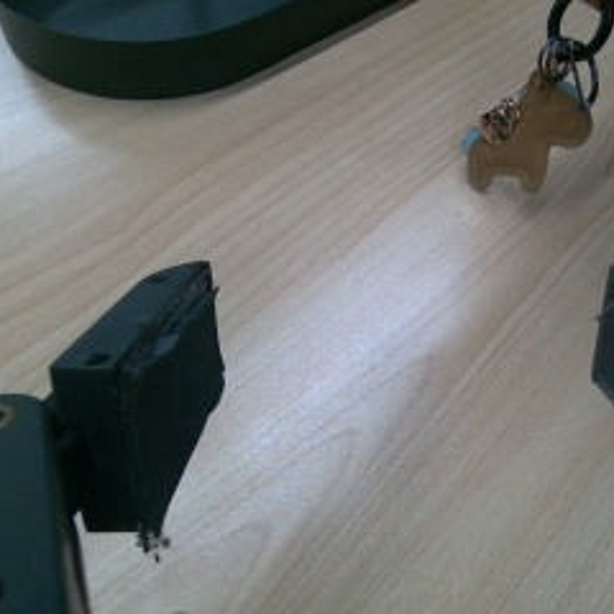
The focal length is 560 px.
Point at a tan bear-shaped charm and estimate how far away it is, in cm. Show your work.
Position in the image: (541, 121)
Endpoints: (476, 187), (574, 89)
Apparent span = √((574 − 476)² + (187 − 89)²) = 139 px
Physical span ≈ 5.6 cm
Depth = focal length × physical span / apparent span = 560 × 5.6 / 139 = 22.6 cm
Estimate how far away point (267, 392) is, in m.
0.187
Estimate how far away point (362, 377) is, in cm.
19.4
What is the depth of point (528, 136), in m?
0.225
